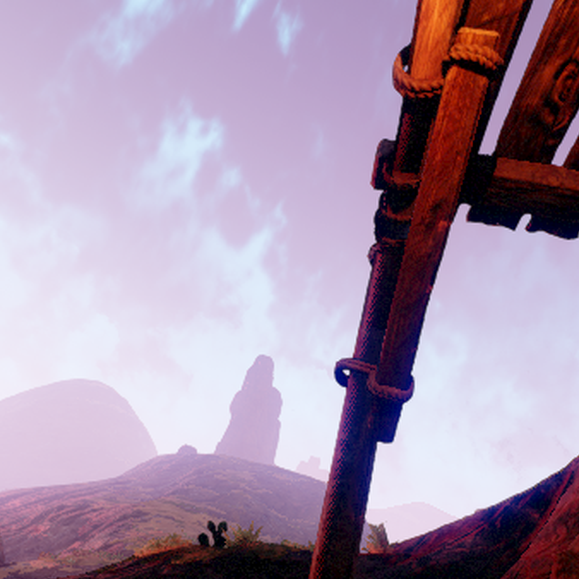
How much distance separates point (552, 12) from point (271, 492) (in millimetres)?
77113

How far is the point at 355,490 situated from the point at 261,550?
342 centimetres

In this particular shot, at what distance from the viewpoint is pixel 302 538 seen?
204 ft

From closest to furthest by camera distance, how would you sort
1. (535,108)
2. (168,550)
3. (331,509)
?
(331,509) → (535,108) → (168,550)

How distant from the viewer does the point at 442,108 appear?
2.80 m

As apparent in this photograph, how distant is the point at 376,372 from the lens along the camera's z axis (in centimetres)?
332

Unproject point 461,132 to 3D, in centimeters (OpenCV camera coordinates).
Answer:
(82, -71, 280)

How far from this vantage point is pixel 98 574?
5.87m

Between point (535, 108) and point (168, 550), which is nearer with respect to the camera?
point (535, 108)

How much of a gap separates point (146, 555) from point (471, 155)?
5.83 meters

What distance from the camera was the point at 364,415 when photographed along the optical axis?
3.26 metres

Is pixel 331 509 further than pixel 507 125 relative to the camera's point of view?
No

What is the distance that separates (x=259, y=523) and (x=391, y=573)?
2455 inches

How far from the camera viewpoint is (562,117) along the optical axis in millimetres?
3221

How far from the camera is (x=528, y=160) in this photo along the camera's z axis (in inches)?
137

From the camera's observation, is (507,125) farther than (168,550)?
No

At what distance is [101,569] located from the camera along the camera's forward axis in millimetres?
6271

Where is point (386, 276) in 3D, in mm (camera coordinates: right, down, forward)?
(638, -50, 3708)

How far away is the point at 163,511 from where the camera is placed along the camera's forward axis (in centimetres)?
5131

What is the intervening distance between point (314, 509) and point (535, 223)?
248 feet

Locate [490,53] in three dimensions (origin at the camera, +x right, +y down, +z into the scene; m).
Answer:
(0.89, -1.00, 2.66)

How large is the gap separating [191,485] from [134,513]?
68.2 ft

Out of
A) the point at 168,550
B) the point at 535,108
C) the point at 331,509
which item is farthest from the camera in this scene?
the point at 168,550
